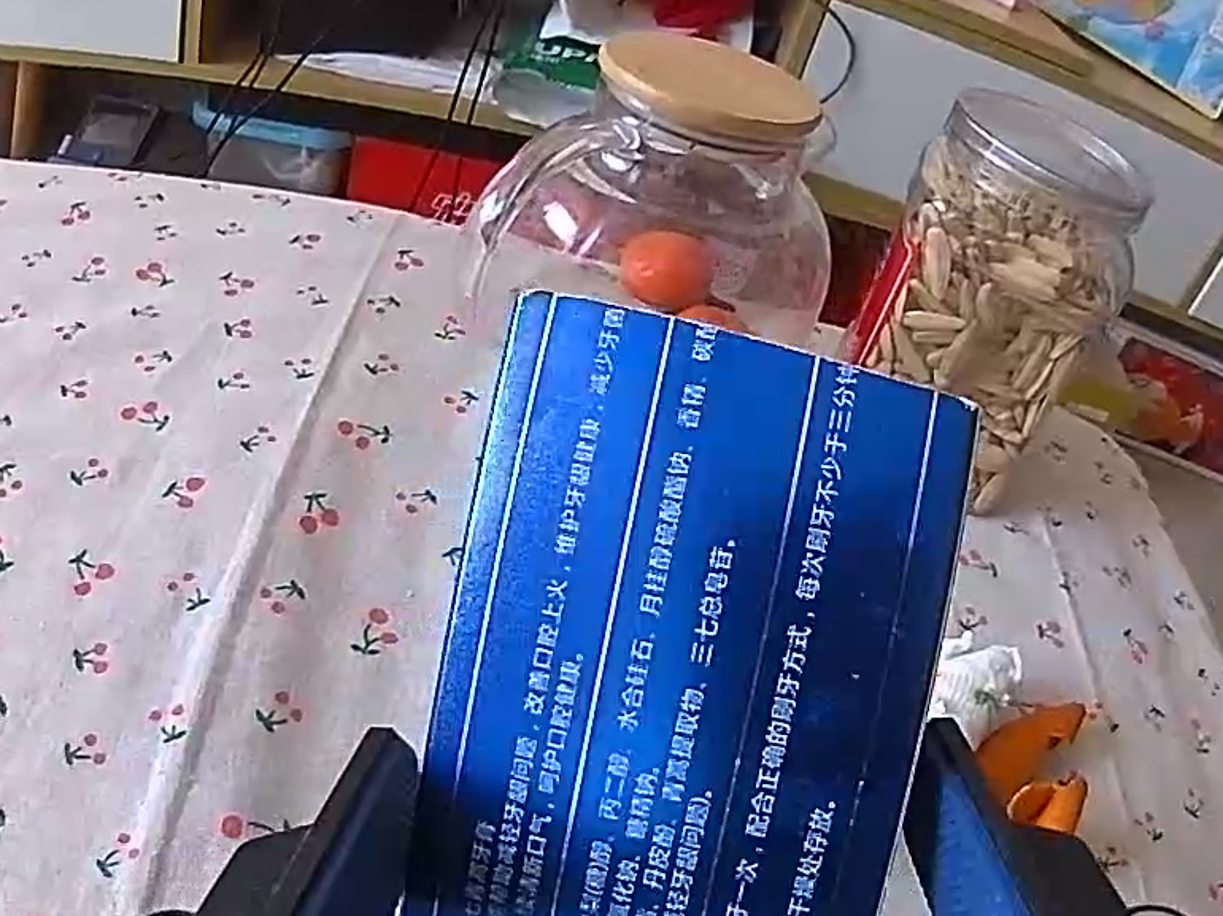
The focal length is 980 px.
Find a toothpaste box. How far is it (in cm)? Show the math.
Location: (682, 724)
Edge pixels: (429, 723), (900, 817)
Span in the image = sqrt((900 - 429)^2 + (817 - 723)^2) = 480 px
Real span ≈ 5.3 cm
Depth = focal length * real span / span in the image = 980 * 5.3 / 480 = 10.8 cm
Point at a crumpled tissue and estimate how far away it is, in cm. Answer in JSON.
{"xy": [977, 681], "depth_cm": 29.1}
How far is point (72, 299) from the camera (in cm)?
33.4
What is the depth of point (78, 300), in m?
0.33
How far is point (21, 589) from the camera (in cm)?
24.6
